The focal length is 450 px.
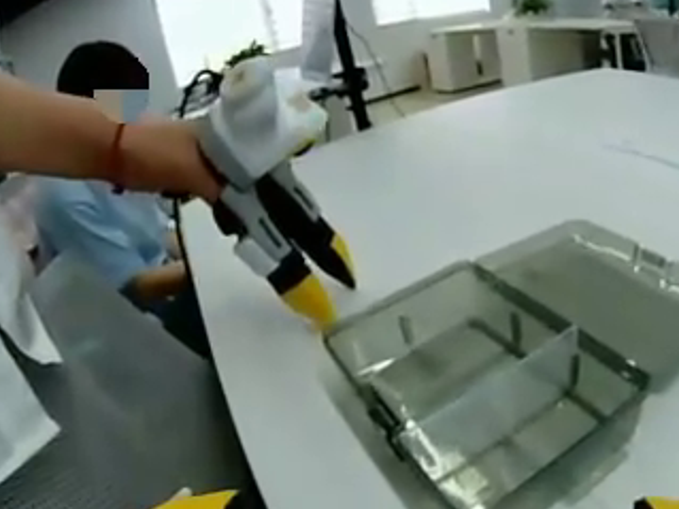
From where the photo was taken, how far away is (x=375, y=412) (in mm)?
217

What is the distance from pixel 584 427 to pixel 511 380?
0.185ft

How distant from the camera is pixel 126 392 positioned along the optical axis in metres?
0.242

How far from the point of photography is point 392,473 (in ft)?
0.738

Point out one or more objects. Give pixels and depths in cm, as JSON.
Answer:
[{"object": "box", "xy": [492, 388], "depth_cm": 20.0}]

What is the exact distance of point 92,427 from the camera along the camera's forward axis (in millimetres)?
194

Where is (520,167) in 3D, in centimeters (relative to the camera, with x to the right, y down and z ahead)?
(22.8, -11.7, 54.1)

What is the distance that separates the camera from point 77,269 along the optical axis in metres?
0.293

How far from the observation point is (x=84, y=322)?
260 mm

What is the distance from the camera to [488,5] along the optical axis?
4822 millimetres

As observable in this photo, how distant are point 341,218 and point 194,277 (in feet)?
0.625

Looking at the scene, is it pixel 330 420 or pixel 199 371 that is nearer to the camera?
pixel 330 420

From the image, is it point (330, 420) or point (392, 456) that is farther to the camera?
point (330, 420)

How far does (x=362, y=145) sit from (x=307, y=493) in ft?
2.174

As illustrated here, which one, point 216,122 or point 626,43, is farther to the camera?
point 626,43

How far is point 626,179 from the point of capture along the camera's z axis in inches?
17.31

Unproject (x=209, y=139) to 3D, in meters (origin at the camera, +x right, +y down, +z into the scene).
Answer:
(-0.091, -0.079, 0.295)

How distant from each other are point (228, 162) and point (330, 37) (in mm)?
684
